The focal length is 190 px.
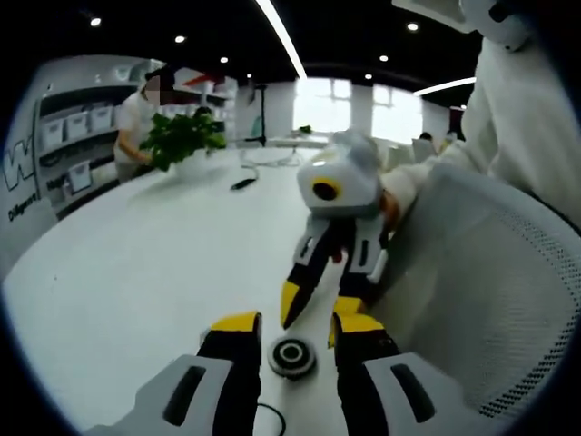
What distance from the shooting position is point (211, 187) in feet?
1.99

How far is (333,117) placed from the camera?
14.801 ft

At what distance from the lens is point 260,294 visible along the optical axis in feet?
0.73

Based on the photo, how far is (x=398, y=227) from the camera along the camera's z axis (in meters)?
0.24

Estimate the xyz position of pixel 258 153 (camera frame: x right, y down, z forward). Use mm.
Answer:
(-283, -540, 1405)

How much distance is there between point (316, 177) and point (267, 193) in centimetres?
39.4

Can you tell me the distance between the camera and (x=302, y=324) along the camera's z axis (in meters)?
0.19

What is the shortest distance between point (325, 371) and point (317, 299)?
92 mm

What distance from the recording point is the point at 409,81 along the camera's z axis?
3.19 metres

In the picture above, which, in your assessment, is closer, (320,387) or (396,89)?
(320,387)

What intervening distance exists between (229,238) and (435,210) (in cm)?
32.1

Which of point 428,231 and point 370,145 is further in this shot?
point 428,231

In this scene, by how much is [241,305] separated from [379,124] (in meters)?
5.54

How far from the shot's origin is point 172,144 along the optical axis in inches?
22.13

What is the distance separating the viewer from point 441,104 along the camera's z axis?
361.0 cm

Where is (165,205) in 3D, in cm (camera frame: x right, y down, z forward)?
(-37.6, -5.1, 47.1)

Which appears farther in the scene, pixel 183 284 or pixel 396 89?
pixel 396 89

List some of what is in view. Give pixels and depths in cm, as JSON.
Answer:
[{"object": "potted plant", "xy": [182, 136], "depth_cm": 56.3}, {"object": "wheel", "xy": [292, 357], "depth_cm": 13.5}]
